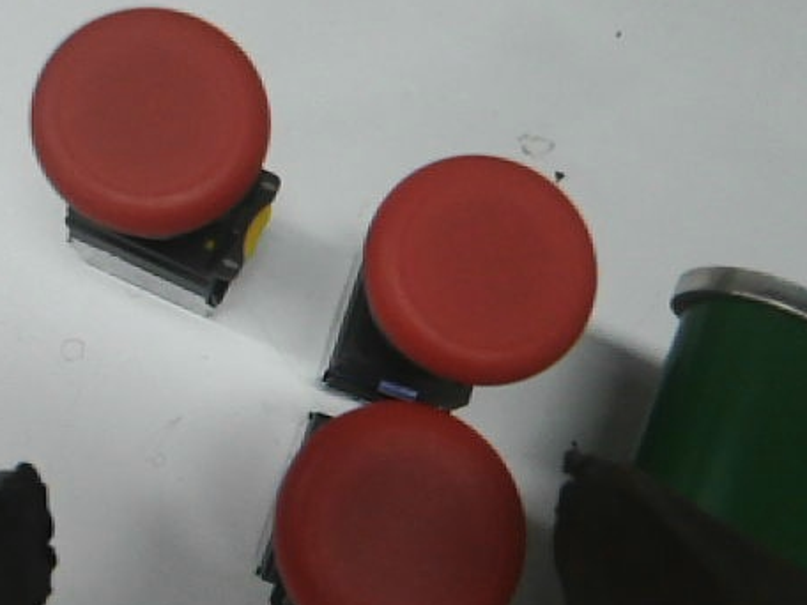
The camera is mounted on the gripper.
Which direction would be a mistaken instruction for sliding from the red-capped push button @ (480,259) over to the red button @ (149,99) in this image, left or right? Right
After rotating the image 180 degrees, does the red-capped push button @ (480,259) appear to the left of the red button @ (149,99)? Yes
